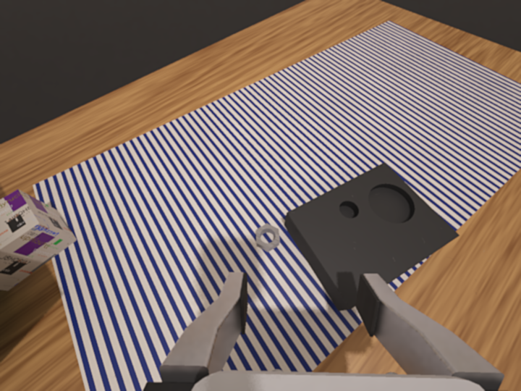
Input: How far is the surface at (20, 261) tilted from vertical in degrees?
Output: 0°
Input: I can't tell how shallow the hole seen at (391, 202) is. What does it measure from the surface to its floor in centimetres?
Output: 0.6cm
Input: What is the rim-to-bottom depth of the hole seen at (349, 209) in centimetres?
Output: 0.9cm
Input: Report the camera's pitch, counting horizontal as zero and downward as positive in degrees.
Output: 61°
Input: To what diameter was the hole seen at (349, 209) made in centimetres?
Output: 1.5cm
